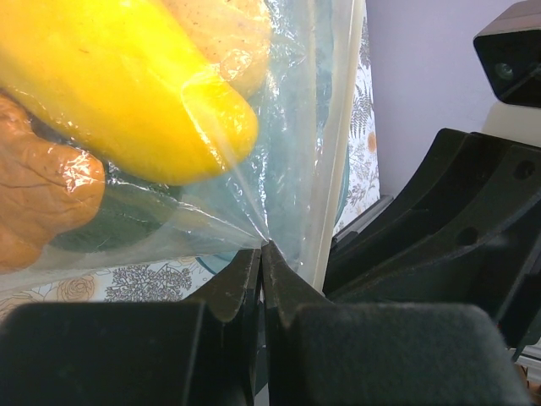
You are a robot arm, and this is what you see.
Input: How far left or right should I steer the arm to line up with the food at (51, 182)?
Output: About 0.077 meters left.
